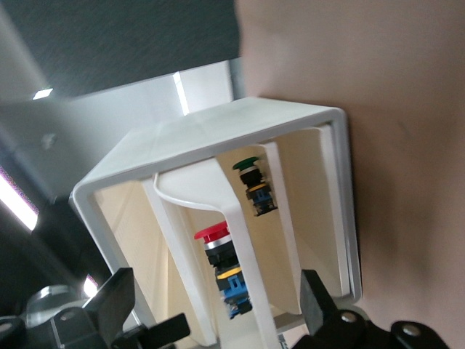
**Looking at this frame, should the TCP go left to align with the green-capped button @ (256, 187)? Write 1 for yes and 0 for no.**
0

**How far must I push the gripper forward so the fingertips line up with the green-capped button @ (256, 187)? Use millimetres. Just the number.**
214

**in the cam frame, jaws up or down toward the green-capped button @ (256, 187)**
up

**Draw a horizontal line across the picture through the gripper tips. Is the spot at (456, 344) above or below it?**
below

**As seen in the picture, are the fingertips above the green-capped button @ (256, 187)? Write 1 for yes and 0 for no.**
0

